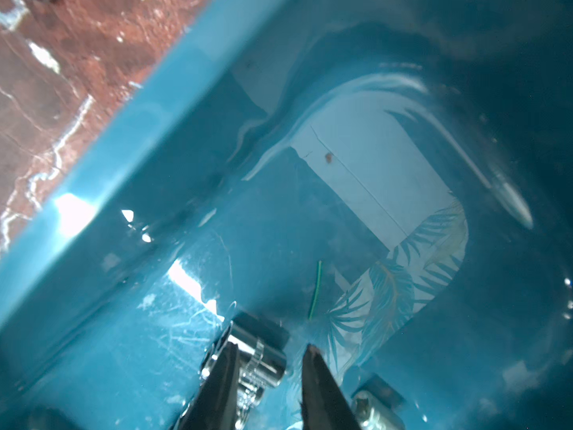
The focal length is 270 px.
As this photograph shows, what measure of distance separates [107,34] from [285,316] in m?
0.115

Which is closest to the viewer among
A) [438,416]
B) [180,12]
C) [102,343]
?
[180,12]

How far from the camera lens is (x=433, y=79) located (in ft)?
0.304

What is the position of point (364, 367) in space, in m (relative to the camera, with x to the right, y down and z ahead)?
(0.032, 0.060, 0.117)

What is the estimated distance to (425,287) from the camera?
0.363 feet

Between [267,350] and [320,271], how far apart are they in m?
0.036

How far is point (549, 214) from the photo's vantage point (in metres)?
0.106

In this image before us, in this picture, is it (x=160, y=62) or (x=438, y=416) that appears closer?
(x=160, y=62)

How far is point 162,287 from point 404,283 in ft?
0.311

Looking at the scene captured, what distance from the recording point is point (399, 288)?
110mm

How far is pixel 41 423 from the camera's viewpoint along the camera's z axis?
107mm

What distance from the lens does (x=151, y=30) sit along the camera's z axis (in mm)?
84

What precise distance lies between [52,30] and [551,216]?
187 millimetres

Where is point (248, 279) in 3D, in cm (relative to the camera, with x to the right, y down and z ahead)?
(-1.5, 2.3, 10.4)

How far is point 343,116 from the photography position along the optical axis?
93 millimetres

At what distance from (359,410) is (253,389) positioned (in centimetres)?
4.5

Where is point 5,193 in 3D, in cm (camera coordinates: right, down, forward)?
(-10.6, -0.8, 9.2)

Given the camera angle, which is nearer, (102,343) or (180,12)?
(180,12)

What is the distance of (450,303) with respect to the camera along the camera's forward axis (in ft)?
0.371

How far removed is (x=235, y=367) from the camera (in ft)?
0.284

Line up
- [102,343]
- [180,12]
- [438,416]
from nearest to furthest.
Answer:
[180,12]
[102,343]
[438,416]

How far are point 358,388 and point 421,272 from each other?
0.054 meters
